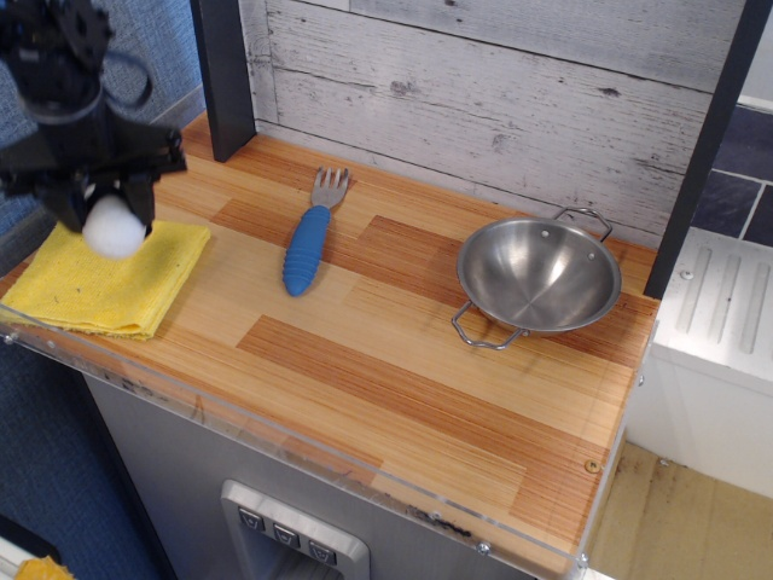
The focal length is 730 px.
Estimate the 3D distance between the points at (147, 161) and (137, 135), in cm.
1.6
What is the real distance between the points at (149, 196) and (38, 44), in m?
0.114
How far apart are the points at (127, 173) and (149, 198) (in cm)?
2.0
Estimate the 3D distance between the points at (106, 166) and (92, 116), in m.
0.054
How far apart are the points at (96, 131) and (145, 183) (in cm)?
4.7
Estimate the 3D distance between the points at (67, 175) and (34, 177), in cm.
1.7
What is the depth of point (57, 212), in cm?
42.4
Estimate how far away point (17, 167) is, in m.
0.394
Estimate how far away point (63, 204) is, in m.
0.419
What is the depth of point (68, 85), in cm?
34.6
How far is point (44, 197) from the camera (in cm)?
41.0
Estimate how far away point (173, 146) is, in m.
0.411
